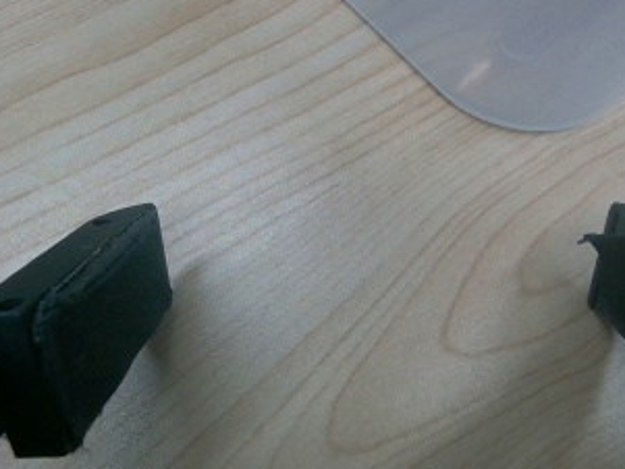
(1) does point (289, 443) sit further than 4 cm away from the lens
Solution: Yes.
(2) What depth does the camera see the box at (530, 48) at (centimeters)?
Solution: Close to 12.0 cm.
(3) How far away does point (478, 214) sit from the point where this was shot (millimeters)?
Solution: I'd estimate 103 mm.
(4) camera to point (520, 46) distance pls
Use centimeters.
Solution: The camera is 12.0 cm from point (520, 46).
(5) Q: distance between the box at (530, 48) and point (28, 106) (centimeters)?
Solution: Straight line: 13.5 cm.
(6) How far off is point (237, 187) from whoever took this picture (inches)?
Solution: Approximately 4.3 in.
